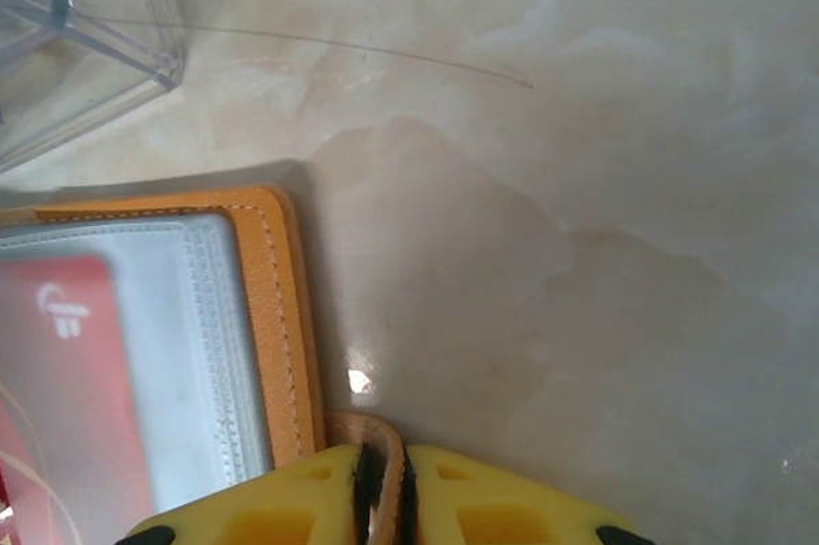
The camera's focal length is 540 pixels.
Q: left or right of the jaws: the red credit card
A: left
Q: In the wrist image, what vertical offset does the red credit card have from the end effector's pointing axis, in inches?
A: 0.7 inches up
